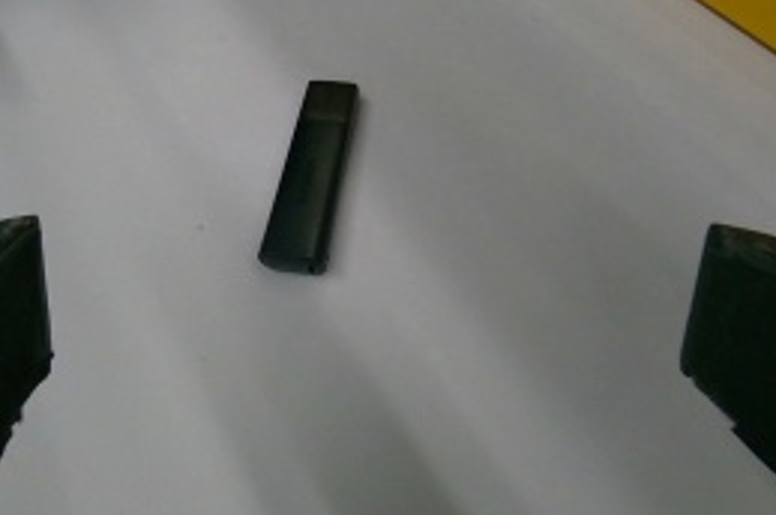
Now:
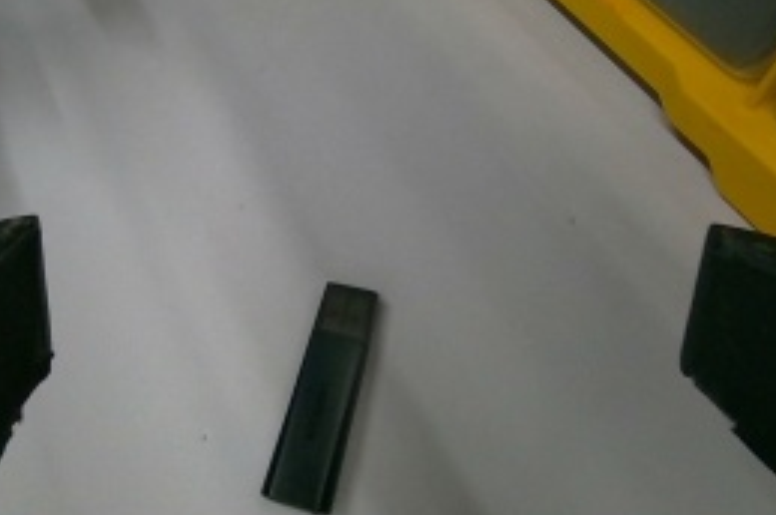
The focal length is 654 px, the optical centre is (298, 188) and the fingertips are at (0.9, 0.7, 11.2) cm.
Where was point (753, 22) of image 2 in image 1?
out of view
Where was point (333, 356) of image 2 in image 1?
[318, 137]
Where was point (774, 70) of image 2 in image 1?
out of view
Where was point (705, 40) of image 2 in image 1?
out of view
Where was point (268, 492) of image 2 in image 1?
[265, 254]
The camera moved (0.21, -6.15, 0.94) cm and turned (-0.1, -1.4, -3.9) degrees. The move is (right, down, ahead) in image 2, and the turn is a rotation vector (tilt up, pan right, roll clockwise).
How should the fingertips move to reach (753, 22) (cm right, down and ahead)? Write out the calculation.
Same point in image 1: out of view, so can't triangulate
Estimated depth ≈ 17.6 cm
Right of the camera ≈ 12.4 cm
Down from the camera ≈ -4.5 cm
From the fingertips = (right, down, depth) − fingertips = (12.4, -4.5, 17.6) − (0.9, 0.7, 11.2) = (11.5, -5.2, 6.4) cm
Between the fingers? no
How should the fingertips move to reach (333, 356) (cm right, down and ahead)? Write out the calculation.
Same point in image 1: (318, 137)
Lens distortion: small
With the camera's turn undone = (318, 137) rotated by (0.1, 1.4, 3.9) degrees = (337, 138)
Disparity in y = 138 − 356 = -218 px
Pixels from centre = 138 − 188 = -50 px
Depth = (focal length × move down − pixels from centre × move ahead) ÷ disparity = (654 × (-6.15) − (-50) × 0.94) ÷ (-218) = (-4022.1 − (-47)) ÷ (-218) = -3975.1 ÷ (-218) = 18.2 cm
Right of the camera = (x − centre x) × depth ÷ focal length = (333 − 298) × 18.2 ÷ 654 = 1.0 cm
Down from the camera = (y − centre y) × depth ÷ focal length = (356 − 188) × 18.2 ÷ 654 = 4.7 cm
From the fingertips = (right, down, depth) − fingertips = (1.0, 4.7, 18.2) − (0.9, 0.7, 11.2) = (0.1, 4.0, 7.0) cm
Between the fingers? no
